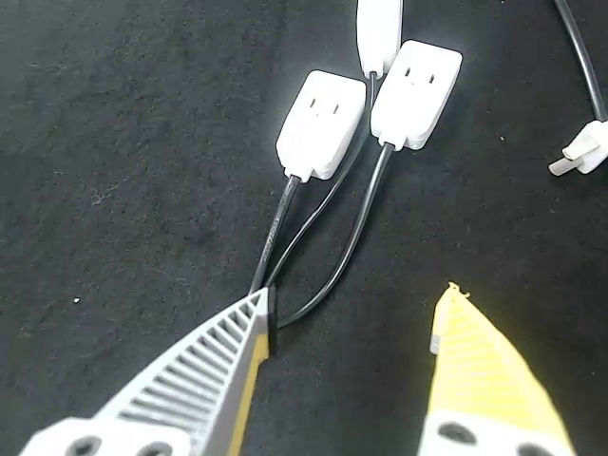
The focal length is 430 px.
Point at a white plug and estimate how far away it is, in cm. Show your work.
Location: (421, 80)
Edge pixels: (391, 144), (436, 46)
Size in pixels = √((436 − 391)² + (144 − 46)²) = 108 px
Physical size ≈ 5.3 cm
Depth = focal length × physical size ÷ size in pixels = 430 × 5.3 ÷ 108 = 21.1 cm
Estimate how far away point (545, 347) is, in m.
0.172
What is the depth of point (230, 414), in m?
0.088
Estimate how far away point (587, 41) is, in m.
0.222
